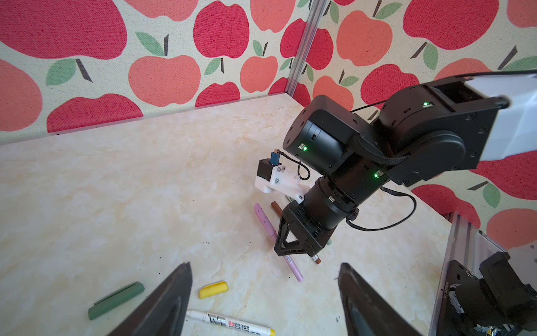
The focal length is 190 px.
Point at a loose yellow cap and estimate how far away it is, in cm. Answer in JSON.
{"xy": [213, 290], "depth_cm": 27.9}
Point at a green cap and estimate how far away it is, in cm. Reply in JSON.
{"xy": [116, 299], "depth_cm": 24.4}
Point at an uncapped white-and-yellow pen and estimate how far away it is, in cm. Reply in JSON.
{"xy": [231, 321], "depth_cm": 26.2}
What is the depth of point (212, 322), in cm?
25.9
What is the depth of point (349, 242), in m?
0.41
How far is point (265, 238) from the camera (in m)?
0.36
